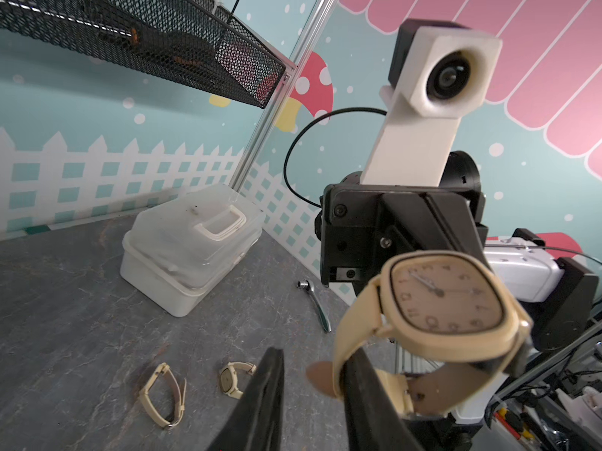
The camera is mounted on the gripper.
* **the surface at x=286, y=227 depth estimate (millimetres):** 915
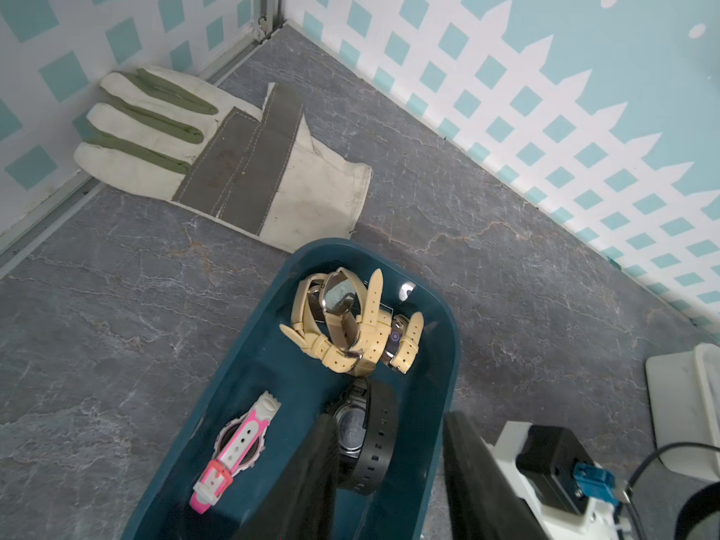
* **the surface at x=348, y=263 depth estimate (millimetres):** 271
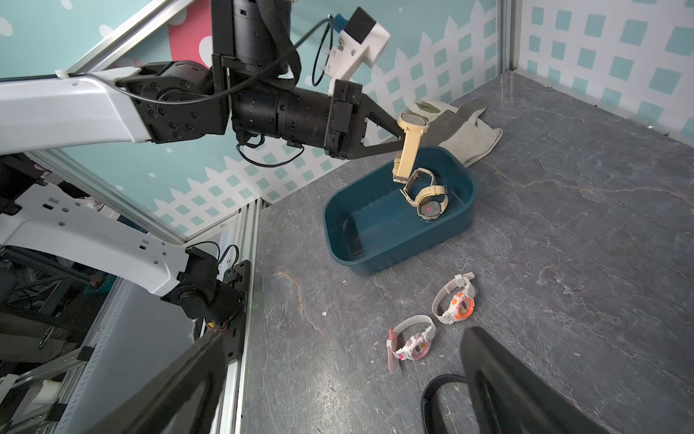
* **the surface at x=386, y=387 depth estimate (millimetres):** 309
